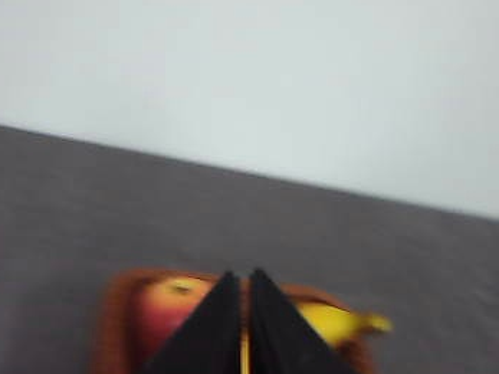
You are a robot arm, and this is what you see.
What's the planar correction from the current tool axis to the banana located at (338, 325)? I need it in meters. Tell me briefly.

You'd move 0.070 m to the right and 0.240 m down.

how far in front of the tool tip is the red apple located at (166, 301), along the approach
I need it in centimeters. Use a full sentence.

Along where the gripper points, the separation between its tips and the red apple located at (166, 301) is 28.6 cm.

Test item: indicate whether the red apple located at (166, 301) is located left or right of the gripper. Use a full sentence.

Relative to the end effector, the red apple located at (166, 301) falls on the left.

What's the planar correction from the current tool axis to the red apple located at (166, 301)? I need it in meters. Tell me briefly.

Shift 0.057 m to the left and 0.202 m down.

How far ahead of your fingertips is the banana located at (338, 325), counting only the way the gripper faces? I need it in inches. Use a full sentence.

To be level with the banana located at (338, 325), the gripper must still advance 12.1 in.

